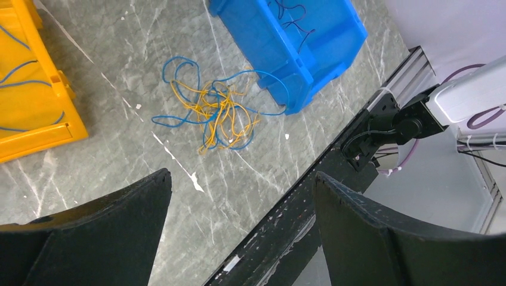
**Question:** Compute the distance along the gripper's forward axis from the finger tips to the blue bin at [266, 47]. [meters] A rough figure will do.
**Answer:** 0.26 m

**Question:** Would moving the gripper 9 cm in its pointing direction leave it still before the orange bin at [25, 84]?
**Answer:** Yep

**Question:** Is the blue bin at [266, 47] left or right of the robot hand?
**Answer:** Right

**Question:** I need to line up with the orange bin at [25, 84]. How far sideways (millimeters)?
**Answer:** Left: 259 mm

